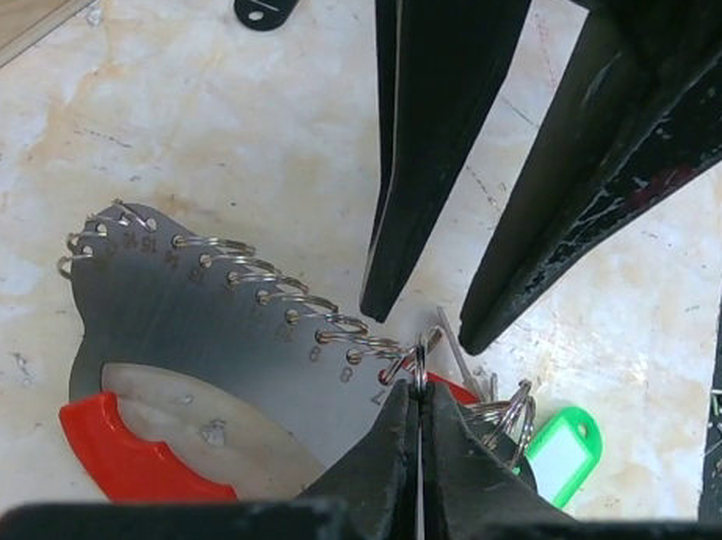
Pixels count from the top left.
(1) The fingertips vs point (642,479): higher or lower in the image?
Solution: higher
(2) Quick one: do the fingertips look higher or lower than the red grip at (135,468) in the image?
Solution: higher
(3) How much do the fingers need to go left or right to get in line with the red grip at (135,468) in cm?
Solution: left by 8.6 centimetres
